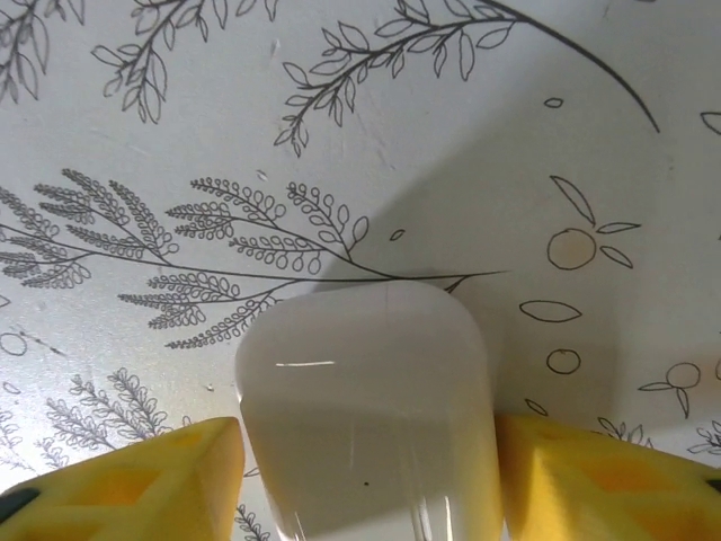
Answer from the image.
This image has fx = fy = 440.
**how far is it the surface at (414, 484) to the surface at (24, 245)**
8.9 centimetres

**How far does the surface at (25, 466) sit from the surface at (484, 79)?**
13.4 centimetres

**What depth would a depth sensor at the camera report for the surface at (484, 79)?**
7.2 centimetres

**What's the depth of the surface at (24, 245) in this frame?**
8.8 centimetres

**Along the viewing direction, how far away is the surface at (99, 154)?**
8.2 centimetres

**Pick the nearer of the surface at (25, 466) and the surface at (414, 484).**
the surface at (414, 484)

